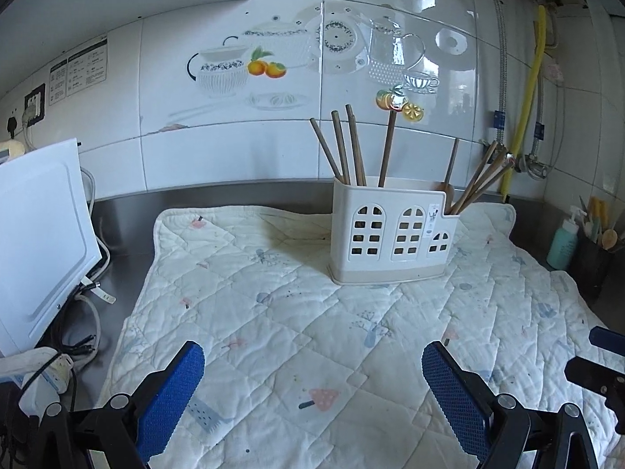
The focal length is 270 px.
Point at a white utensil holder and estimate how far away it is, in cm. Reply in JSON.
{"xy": [392, 233], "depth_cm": 35.2}
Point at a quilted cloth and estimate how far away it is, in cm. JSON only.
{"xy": [314, 437], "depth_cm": 19.0}
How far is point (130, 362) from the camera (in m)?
0.23
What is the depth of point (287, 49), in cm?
34.5
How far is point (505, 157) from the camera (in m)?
0.29
